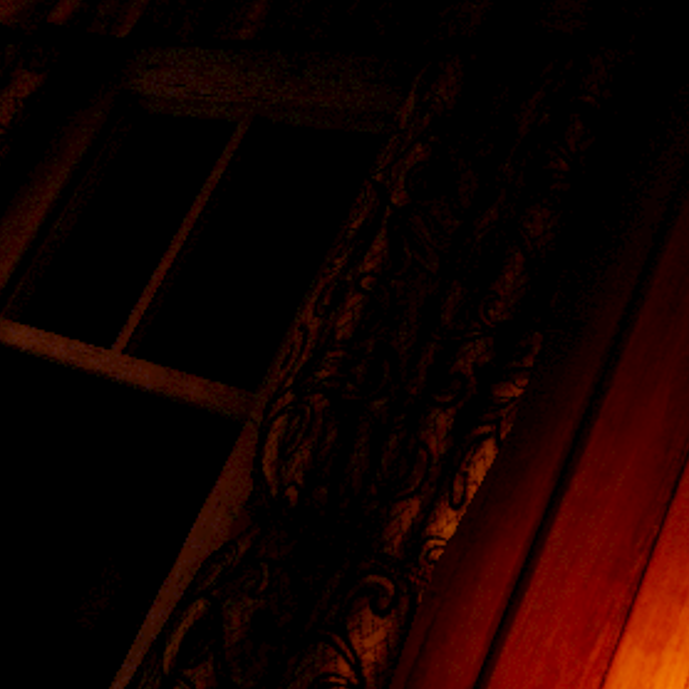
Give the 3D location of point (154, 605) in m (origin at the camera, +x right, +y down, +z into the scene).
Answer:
(-0.34, 0.47, 1.35)

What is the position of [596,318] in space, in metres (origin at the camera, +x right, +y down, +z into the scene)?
(0.42, -0.03, 1.36)

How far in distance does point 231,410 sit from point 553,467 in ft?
2.09

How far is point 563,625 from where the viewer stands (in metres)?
1.11

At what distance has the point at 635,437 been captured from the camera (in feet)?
4.02

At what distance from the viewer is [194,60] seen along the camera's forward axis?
2106 mm

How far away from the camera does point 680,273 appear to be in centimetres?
135

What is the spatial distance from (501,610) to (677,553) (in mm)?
265

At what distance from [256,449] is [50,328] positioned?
858mm

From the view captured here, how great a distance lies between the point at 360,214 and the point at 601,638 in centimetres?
83

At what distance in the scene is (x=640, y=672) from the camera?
3.41ft

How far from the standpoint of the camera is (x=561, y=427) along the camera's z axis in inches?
50.3

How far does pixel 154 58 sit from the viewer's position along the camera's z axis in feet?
7.14

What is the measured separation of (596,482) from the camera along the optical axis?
1.21m

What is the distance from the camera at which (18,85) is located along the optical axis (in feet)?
6.95

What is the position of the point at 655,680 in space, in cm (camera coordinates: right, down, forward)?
(43, 46, 103)
